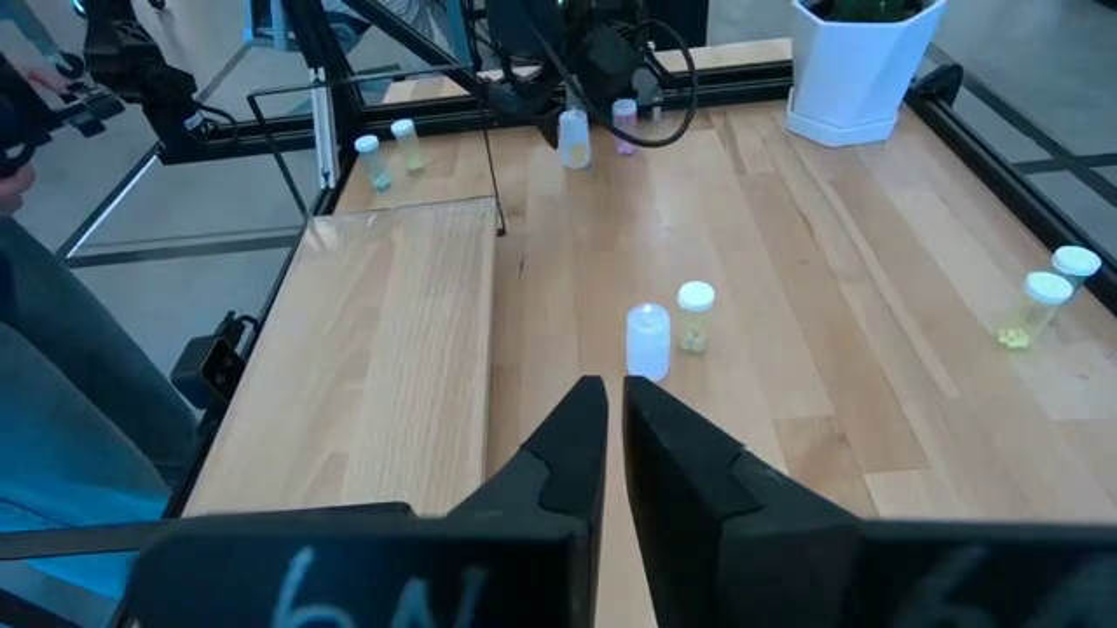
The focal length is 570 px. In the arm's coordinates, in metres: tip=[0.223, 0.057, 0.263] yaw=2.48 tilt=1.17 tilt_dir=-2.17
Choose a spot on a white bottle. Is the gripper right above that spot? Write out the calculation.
White bottle: at (650, 320)
Where the gripper would land: below the picture
Error right in the picture ≈ 0.030 m
Error up in the picture ≈ 0.230 m
Picture right, in the arm's axes = (cos(yaw), sin(yaw)) = (cos(2.48), sin(2.48)) = (-0.789, 0.614)
Picture up, in the arm's axes = (-sin(yaw), cos(yaw)) = (-0.614, -0.789)
Move = error right × picture right + error up × picture up = 0.030 × (-0.789, 0.614) + 0.230 × (-0.614, -0.789) = (-0.165, -0.163) m
Goal = tip + move = (0.223, 0.057) + (-0.165, -0.163) = (0.058, -0.106) m
Length of the move = √((-0.165)² + (-0.163)²) = 0.232 m
Lined up (within 0.02 m)? 0.232 ≥ 0.02, so no
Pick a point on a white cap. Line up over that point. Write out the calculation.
White cap: at (695, 293)
Where the gripper would land: below the picture
Error right in the picture ≈ 0.068 m
Error up in the picture ≈ 0.254 m
Picture right, in the arm's axes = (cos(yaw), sin(yaw)) = (cos(2.48), sin(2.48)) = (-0.789, 0.614)
Picture up, in the arm's axes = (-sin(yaw), cos(yaw)) = (-0.614, -0.789)
Move = error right × picture right + error up × picture up = 0.068 × (-0.789, 0.614) + 0.254 × (-0.614, -0.789) = (-0.210, -0.159) m
Goal = tip + move = (0.223, 0.057) + (-0.210, -0.159) = (0.013, -0.102) m
Length of the move = √((-0.210)² + (-0.159)²) = 0.263 m
Lined up already (within 0.02 m)? 0.263 ≥ 0.02, so no
